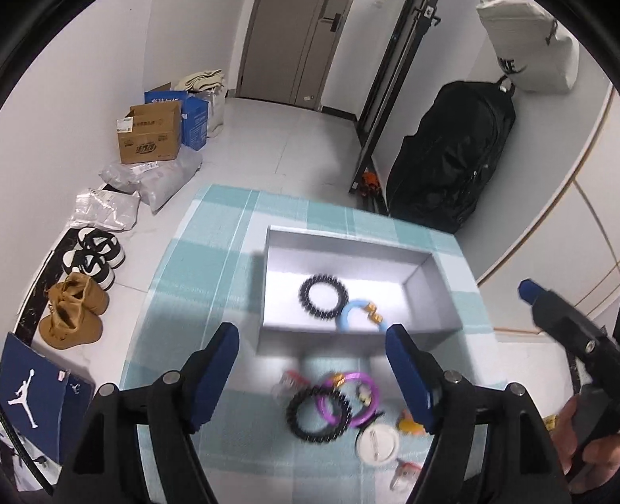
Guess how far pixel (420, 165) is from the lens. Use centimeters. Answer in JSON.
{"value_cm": 50.5}
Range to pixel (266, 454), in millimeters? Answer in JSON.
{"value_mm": 135}
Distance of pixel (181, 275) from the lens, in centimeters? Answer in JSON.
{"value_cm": 22.1}
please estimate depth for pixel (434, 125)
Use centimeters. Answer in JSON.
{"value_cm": 46.7}
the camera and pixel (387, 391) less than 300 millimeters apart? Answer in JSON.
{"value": true}
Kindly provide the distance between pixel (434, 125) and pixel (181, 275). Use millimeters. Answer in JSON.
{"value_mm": 584}
